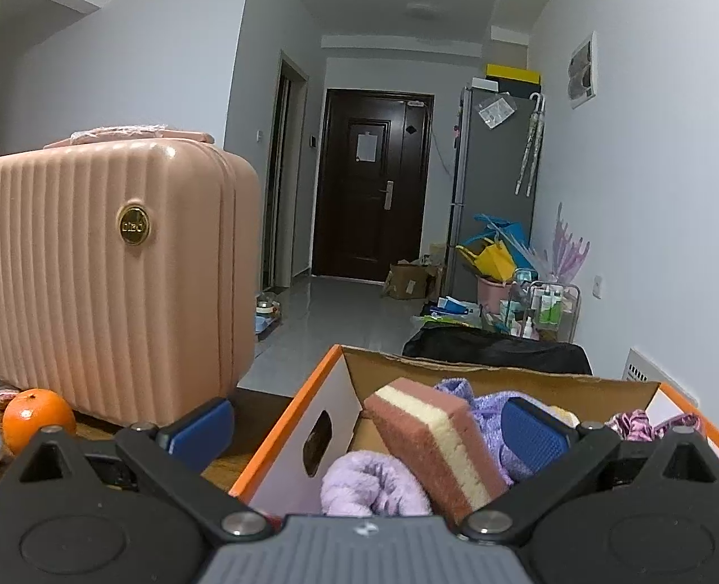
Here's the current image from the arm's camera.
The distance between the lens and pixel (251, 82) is 258 cm.
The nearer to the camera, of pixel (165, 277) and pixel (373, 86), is pixel (165, 277).
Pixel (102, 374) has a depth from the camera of 28 cm.
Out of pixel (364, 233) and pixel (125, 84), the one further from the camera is pixel (364, 233).
